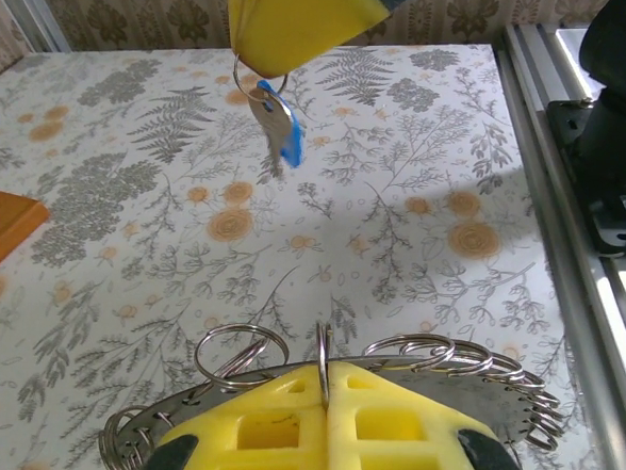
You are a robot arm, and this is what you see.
quick check: the point at (580, 0) or the point at (303, 175) closer to cam?
(A) the point at (580, 0)
(B) the point at (303, 175)
=> (B) the point at (303, 175)
Which is more close to camera, the point at (227, 340) or the point at (439, 375)?
(A) the point at (439, 375)
(B) the point at (227, 340)
=> (A) the point at (439, 375)
Please determine how far apart the point at (240, 280) and the point at (580, 0) are.
(A) 0.569 m
(B) 0.909 m
=> (A) 0.569 m
What is the range offset of the point at (240, 280) behind the point at (446, 409)?
(A) 0.251 m
(B) 0.440 m
=> (A) 0.251 m
Range to the point at (348, 377)?
(A) 0.177 m
(B) 0.376 m
(C) 0.798 m
(D) 0.083 m
=> (D) 0.083 m
Determine the distance from the point at (227, 340) to the point at (348, 377).
(A) 0.219 m
(B) 0.140 m
=> (A) 0.219 m
